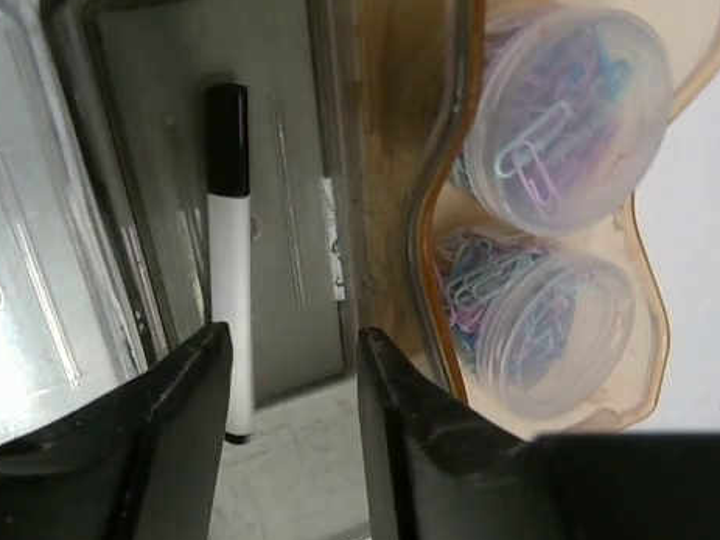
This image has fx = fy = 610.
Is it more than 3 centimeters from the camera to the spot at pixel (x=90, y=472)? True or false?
true
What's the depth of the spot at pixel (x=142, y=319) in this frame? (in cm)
approximately 19.2 centimeters
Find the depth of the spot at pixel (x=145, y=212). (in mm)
approximately 178 millimeters
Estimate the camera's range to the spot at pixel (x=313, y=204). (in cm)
approximately 20.0 centimeters
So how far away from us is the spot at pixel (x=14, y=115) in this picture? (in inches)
approximately 6.0 inches
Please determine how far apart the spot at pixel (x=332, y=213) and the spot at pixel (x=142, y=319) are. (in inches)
approximately 2.8 inches
